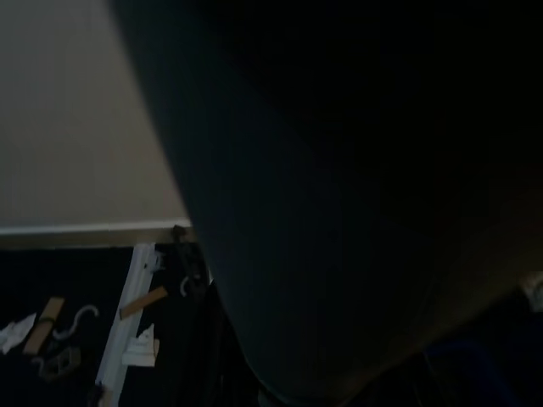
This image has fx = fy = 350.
range to pixel (130, 367) (metres): 0.723
depth at pixel (337, 357) (metres): 0.063
pixel (281, 362) observed depth (metres): 0.067
line length pixel (210, 143) to pixel (130, 367) (metres): 0.821
distance camera to pixel (366, 354) (metres): 0.062
nearer to lens (pixel (210, 143) / pixel (102, 383)): pixel (210, 143)
depth of pixel (211, 47) (metres): 0.042
